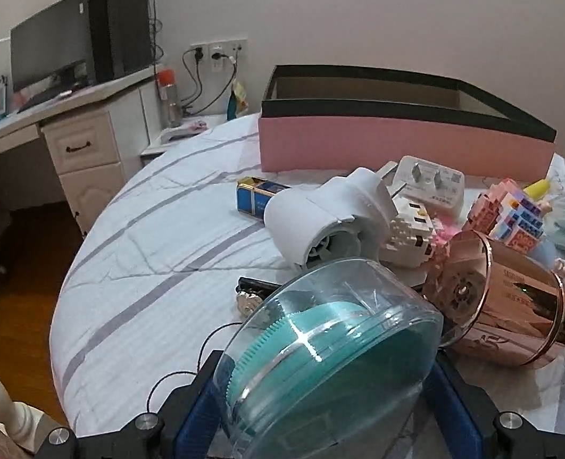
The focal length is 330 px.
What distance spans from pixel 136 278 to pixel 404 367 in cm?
13.9

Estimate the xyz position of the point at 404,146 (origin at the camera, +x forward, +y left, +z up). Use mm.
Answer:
(248, -97, 70)

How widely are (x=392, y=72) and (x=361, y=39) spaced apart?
3.287 ft

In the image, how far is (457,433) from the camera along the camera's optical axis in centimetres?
6.4

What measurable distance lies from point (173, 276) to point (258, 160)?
147 mm

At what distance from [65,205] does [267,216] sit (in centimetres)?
219.2

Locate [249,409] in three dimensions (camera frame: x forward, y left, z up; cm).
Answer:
(7.2, 0.9, -4.4)

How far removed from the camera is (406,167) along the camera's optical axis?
17.7 cm

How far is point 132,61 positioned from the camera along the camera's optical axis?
1.058 metres

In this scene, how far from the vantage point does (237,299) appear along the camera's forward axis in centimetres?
13.8

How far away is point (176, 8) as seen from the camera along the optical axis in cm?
114.2

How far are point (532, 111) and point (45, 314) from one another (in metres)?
2.510

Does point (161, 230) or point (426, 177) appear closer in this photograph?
point (426, 177)

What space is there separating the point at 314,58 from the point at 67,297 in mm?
1386

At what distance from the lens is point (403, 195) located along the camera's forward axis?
6.93 inches

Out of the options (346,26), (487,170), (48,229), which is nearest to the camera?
(487,170)

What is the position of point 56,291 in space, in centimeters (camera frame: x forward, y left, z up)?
(119.5, 102.6, -23.3)

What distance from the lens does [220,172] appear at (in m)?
0.262

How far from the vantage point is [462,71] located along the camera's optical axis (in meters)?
1.233

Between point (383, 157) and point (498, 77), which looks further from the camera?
point (498, 77)

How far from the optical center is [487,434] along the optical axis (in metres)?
0.054

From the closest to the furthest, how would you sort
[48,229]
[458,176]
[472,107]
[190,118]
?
[458,176], [472,107], [190,118], [48,229]
